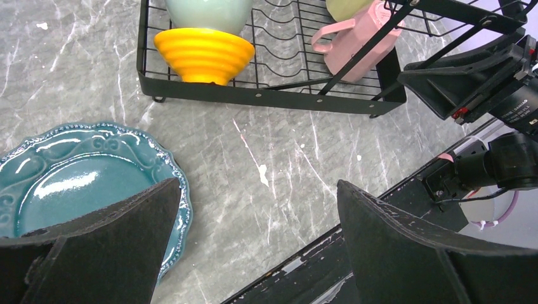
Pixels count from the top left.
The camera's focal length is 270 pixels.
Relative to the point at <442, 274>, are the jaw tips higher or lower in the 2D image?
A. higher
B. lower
A. higher
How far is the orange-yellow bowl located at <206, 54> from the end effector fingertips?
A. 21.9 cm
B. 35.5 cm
A. 21.9 cm
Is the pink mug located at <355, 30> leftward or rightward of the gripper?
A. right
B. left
A. right
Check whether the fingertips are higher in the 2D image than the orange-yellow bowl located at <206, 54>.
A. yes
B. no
B. no
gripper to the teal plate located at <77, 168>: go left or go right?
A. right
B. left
B. left
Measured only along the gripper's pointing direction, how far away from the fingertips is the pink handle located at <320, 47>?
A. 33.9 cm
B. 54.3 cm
A. 33.9 cm
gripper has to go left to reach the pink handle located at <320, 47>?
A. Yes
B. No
B. No
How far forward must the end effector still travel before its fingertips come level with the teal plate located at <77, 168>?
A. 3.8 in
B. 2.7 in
A. 3.8 in
